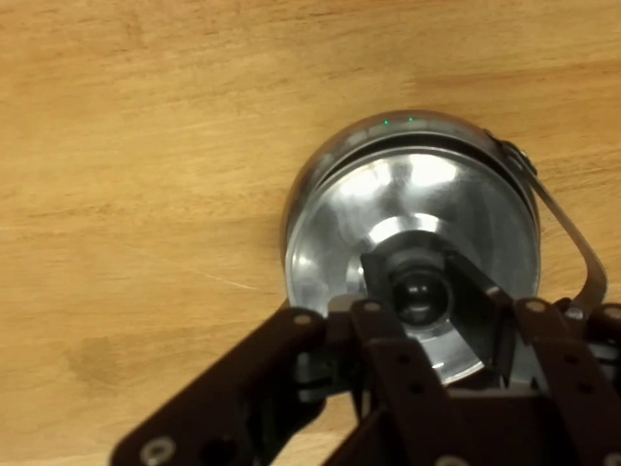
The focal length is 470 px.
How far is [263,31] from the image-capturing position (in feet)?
0.793

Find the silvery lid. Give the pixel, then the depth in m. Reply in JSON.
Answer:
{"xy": [337, 213], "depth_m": 0.174}

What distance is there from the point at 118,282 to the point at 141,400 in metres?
0.076

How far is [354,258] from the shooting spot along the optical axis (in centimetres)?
17.7

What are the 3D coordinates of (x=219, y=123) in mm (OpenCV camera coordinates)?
(-48, -58, 254)

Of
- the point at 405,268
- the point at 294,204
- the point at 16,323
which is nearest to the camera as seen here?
the point at 405,268

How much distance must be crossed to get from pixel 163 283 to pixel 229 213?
58mm

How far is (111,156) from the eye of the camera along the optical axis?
10.34 inches

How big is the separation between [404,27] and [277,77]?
0.226 feet

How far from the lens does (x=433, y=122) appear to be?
17.3 cm

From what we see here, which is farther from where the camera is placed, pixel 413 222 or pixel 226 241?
pixel 226 241

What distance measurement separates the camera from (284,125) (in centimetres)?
25.1

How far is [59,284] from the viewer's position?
0.926 ft

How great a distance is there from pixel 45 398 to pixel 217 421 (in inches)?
10.49

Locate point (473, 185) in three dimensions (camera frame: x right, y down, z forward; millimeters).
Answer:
(58, -17, 165)

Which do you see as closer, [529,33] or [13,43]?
[529,33]

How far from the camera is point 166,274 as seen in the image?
0.903 feet

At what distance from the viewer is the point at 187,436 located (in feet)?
0.273
